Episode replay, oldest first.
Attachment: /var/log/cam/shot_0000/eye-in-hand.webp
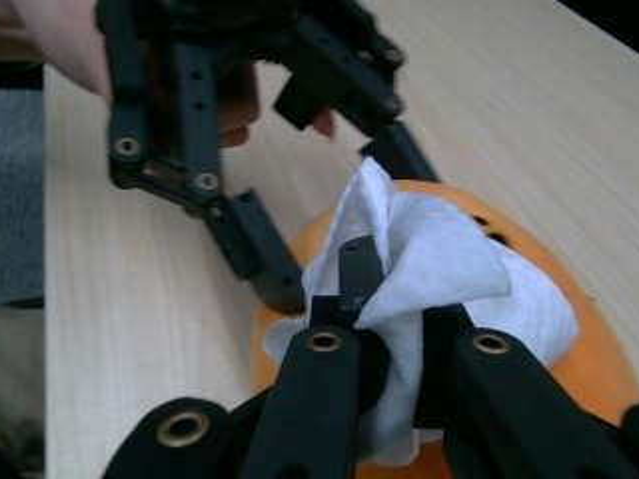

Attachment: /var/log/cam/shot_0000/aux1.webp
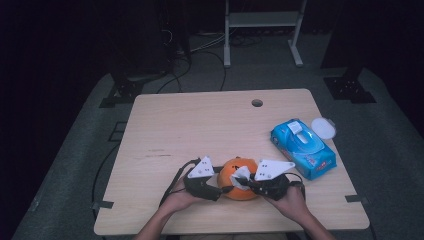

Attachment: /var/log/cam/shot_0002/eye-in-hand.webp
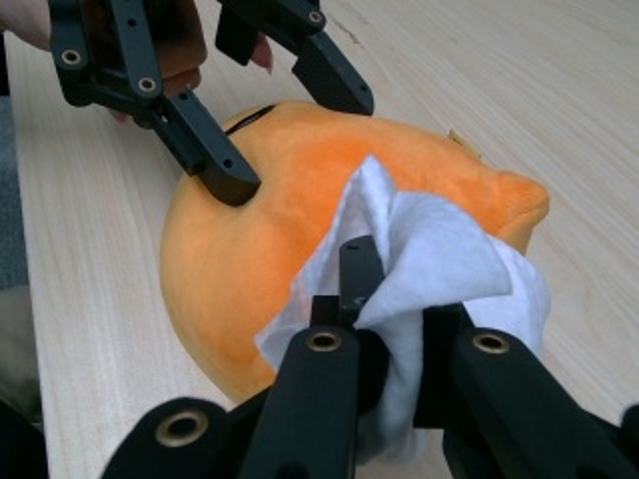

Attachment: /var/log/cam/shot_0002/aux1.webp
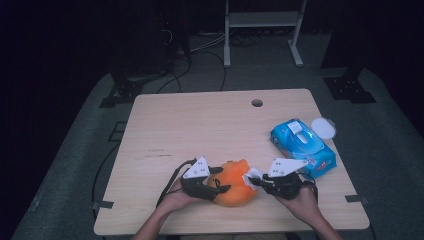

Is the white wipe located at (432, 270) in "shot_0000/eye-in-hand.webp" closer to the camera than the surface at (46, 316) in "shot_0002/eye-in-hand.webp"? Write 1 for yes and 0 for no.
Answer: 1
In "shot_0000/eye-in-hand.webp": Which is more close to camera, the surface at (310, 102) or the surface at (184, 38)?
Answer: surface at (184, 38)
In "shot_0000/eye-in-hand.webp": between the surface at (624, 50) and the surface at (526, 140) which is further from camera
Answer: surface at (624, 50)
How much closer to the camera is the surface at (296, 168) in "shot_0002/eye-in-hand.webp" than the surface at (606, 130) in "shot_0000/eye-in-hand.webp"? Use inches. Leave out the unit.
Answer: 9.3
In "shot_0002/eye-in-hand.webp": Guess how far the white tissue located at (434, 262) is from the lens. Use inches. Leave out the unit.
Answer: 3.2
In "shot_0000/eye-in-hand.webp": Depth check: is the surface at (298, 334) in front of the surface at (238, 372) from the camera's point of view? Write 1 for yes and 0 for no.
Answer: 1
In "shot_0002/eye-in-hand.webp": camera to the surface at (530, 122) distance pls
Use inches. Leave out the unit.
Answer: 11.9
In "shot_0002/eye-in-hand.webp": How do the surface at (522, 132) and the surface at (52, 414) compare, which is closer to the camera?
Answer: surface at (52, 414)
